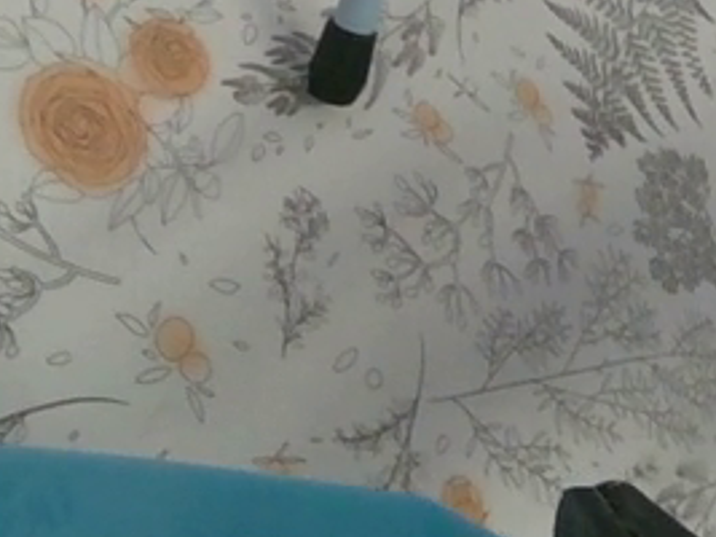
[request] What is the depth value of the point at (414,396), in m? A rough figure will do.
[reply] I'd estimate 0.37 m.
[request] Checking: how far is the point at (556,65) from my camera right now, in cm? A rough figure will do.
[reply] The camera is 47 cm from the point at (556,65).
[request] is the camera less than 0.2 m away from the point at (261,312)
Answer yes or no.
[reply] No.
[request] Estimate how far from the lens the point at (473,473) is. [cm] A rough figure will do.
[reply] 37 cm or so.
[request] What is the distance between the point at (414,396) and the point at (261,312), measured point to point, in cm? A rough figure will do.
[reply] Looks like 6 cm.
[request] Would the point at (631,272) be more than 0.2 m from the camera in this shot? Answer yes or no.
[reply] Yes.
